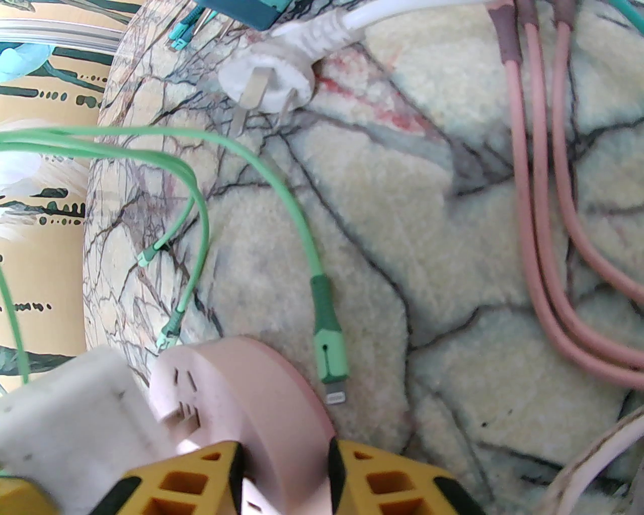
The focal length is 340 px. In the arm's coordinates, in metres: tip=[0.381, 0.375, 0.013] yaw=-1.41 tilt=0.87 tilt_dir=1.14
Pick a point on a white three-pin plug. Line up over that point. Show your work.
White three-pin plug: pixel (268, 83)
Spot straight below the gripper: (298, 428)
Gap right in the image: about -0.011 m
Gap up in the image: about 0.103 m
Image right, in the arm's axes = (cos(yaw), sin(yaw)) = (cos(-1.41), sin(-1.41)) = (0.160, -0.987)
Image up, in the arm's axes = (-sin(yaw), cos(yaw)) = (0.987, 0.160)
Move = gap right * image right + gap up * image up = -0.011 * (0.160, -0.987) + 0.103 * (0.987, 0.160) = (0.100, 0.027) m
Goal = tip + move = (0.381, 0.375) + (0.100, 0.027) = (0.481, 0.402) m
Distance to move = sqrt(0.100^2 + 0.027^2) = 0.104 m
Lined up before the move (within 0.02 m)? 0.104 >= 0.02, so no
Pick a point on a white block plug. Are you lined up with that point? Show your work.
White block plug: pixel (55, 417)
Spot straight below the gripper: (298, 428)
Gap right in the image: about -0.035 m
Gap up in the image: about 0.006 m
Image right, in the arm's axes = (cos(yaw), sin(yaw)) = (cos(-1.41), sin(-1.41)) = (0.160, -0.987)
Image up, in the arm's axes = (-sin(yaw), cos(yaw)) = (0.987, 0.160)
Move = gap right * image right + gap up * image up = -0.035 * (0.160, -0.987) + 0.006 * (0.987, 0.160) = (0.000, 0.036) m
Goal = tip + move = (0.381, 0.375) + (0.000, 0.036) = (0.381, 0.411) m
Distance to move = sqrt(0.000^2 + 0.036^2) = 0.036 m
Lined up (within 0.02 m)? 0.036 >= 0.02, so no
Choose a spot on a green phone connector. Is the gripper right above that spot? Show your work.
Green phone connector: pixel (329, 346)
Spot straight below the gripper: (298, 428)
Gap right in the image: about 0.001 m
Gap up in the image: about 0.023 m
Image right, in the arm's axes = (cos(yaw), sin(yaw)) = (cos(-1.41), sin(-1.41)) = (0.160, -0.987)
Image up, in the arm's axes = (-sin(yaw), cos(yaw)) = (0.987, 0.160)
Move = gap right * image right + gap up * image up = 0.001 * (0.160, -0.987) + 0.023 * (0.987, 0.160) = (0.023, 0.003) m
Goal = tip + move = (0.381, 0.375) + (0.023, 0.003) = (0.404, 0.378) m
Distance to move = sqrt(0.023^2 + 0.003^2) = 0.023 m
Lined up (within 0.02 m)? 0.023 >= 0.02, so no
